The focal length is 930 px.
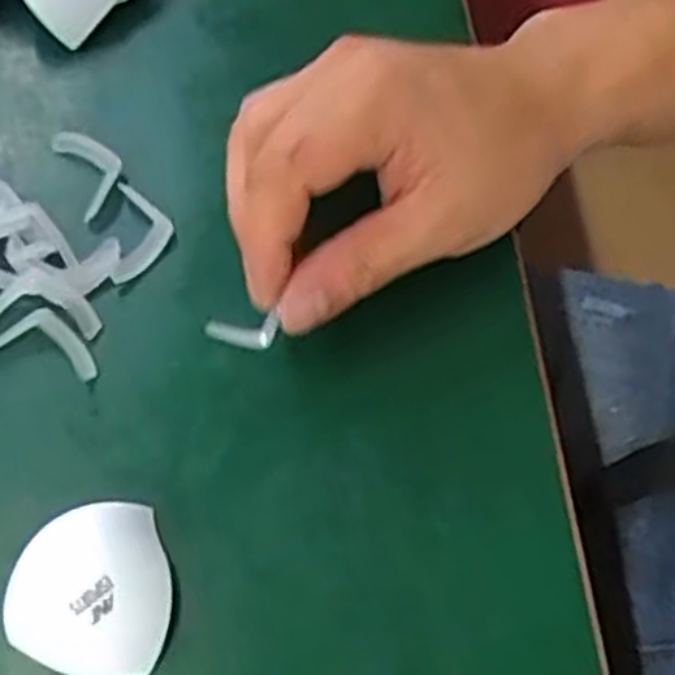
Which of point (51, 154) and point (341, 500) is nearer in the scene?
point (341, 500)

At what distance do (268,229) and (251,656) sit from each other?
147mm

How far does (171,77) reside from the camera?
43.7cm

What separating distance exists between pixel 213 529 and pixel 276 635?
0.146 ft

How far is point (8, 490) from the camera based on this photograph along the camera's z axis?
342 mm

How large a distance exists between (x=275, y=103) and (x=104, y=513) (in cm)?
16.3

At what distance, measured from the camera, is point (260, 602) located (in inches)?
12.69

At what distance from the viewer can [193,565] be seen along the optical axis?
1.071ft

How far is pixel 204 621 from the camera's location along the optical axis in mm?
318

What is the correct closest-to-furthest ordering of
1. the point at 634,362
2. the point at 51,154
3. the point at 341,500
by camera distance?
the point at 341,500, the point at 51,154, the point at 634,362

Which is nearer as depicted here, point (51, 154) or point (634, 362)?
point (51, 154)

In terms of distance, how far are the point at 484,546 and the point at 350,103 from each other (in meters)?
0.163

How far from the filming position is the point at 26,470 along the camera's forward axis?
34.6 centimetres

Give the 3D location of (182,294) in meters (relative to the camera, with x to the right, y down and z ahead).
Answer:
(-0.065, -0.017, 0.385)

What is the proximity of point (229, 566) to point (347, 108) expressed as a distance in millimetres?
165

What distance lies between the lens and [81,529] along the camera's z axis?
1.018 feet

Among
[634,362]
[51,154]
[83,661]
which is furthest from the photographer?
[634,362]

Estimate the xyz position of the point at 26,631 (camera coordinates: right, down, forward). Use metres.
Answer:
(-0.105, 0.100, 0.300)

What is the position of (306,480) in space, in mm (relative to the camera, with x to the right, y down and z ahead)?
(-12, 54, 349)

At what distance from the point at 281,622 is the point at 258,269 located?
0.125 metres

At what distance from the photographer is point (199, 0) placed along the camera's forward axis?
0.445m

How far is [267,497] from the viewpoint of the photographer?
0.343 meters

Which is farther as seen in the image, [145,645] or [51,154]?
[51,154]
